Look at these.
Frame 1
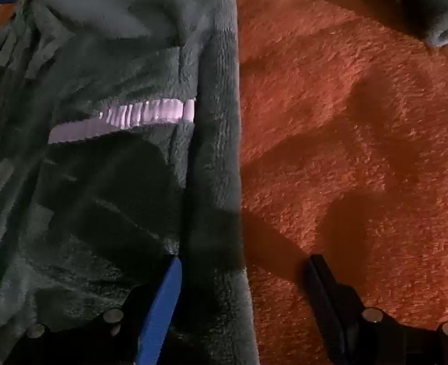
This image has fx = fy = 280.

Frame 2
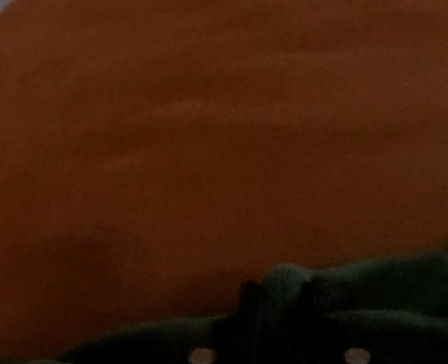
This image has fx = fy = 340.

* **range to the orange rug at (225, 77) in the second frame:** 8 inches.
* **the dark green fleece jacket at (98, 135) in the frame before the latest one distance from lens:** 6 inches.
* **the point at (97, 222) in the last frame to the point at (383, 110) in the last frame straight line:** 6 inches.
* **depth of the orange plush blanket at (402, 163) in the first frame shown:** 5 inches.
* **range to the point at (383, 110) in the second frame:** 7 inches.
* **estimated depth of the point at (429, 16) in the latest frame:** 8 inches.
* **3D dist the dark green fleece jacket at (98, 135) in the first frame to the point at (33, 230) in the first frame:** 3 inches.
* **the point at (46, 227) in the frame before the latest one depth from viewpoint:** 6 inches.
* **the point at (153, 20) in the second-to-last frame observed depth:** 7 inches.
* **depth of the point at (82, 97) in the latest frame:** 9 inches.
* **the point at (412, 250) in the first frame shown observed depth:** 5 inches.
